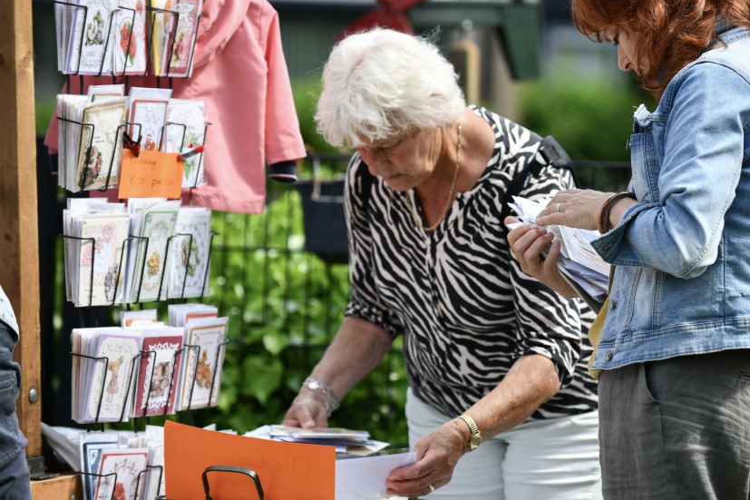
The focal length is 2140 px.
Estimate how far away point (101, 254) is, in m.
4.902
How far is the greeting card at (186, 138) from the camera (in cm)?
528.9
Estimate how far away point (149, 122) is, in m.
5.043
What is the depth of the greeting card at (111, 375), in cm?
491.4
